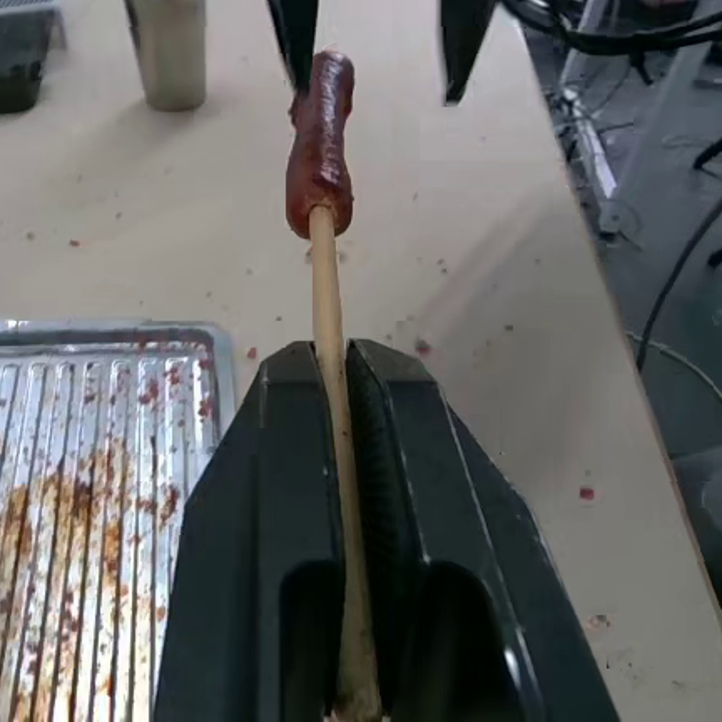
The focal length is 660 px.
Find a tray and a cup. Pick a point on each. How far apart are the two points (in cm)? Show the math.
Tray: pixel (5, 592), depth ≈ 23.2 cm
Cup: pixel (164, 20), depth ≈ 44.0 cm
Gap in the image plane ≈ 29.7 cm
Depth gap = 44.0 - 23.2 = 20.8 cm
Straight-line distance = sqrt(gap in the image plane^2 + depth gap^2) = sqrt(29.7^2 + 20.8^2) = 36.3 cm
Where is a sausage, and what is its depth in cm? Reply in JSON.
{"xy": [316, 174], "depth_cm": 13.2}
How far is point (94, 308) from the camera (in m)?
0.335
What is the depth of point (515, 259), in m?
0.363
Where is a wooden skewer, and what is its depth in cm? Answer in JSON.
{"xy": [358, 672], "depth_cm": 6.5}
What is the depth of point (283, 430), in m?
0.070
